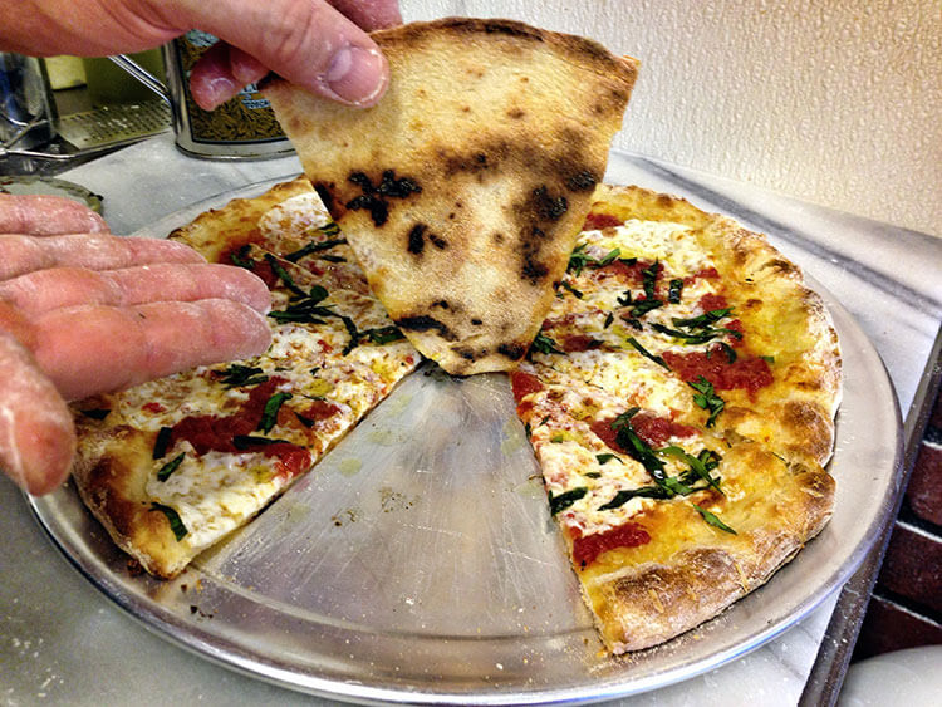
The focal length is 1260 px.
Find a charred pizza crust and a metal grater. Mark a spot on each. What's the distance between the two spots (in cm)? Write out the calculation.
Charred pizza crust: at (466, 177), depth ≈ 57.9 cm
Metal grater: at (114, 124), depth ≈ 95.0 cm
Offset in the image plane ≈ 28.1 cm
Depth offset = 95.0 - 57.9 = 37.1 cm
Straight-line distance = sqrt(offset in the image plane^2 + depth offset^2) = sqrt(28.1^2 + 37.1^2) = 46.5 cm
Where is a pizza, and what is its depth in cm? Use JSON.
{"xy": [594, 391], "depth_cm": 59.7}
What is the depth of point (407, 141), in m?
0.571
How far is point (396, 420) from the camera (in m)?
0.579
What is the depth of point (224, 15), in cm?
51.6
